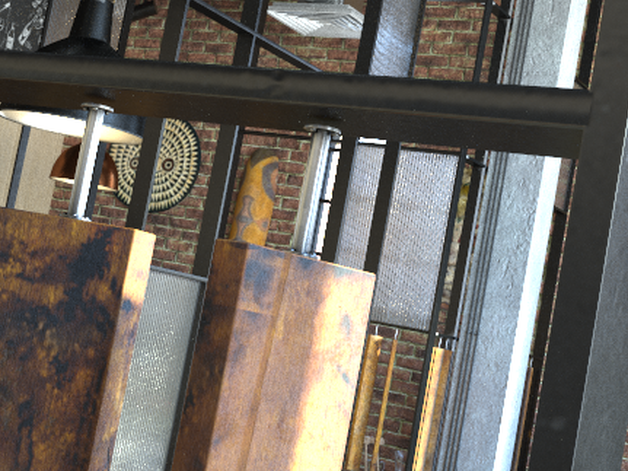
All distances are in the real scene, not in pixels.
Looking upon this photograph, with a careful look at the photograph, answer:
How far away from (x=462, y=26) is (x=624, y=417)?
661 centimetres

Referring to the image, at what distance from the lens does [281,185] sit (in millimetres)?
7172

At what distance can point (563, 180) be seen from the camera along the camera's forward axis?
6.04 metres

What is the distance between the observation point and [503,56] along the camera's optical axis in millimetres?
5109

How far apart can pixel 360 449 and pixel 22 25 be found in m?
3.74

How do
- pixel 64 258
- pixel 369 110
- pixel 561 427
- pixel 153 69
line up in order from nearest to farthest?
pixel 561 427 < pixel 369 110 < pixel 153 69 < pixel 64 258

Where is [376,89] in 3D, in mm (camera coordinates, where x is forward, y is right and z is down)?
(373, 18, -42)

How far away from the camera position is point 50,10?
229 inches

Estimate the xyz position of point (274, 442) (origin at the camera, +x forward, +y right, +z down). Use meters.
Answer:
(0.39, -0.01, 0.06)

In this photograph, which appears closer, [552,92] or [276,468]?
[552,92]

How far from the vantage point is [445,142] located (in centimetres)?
41

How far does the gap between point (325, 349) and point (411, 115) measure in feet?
0.27

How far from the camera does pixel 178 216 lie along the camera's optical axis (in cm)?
744

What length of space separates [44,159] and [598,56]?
760cm

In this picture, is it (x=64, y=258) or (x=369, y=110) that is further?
(x=64, y=258)

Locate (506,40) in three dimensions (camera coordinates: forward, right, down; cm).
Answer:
(511, 73, -76)

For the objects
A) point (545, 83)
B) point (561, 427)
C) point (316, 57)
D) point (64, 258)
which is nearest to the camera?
point (561, 427)

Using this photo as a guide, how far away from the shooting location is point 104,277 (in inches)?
16.9

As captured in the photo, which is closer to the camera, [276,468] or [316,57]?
[276,468]

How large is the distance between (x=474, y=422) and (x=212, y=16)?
227 cm

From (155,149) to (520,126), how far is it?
275 centimetres

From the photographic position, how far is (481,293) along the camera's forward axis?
16.4 feet

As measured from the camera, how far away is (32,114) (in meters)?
4.47
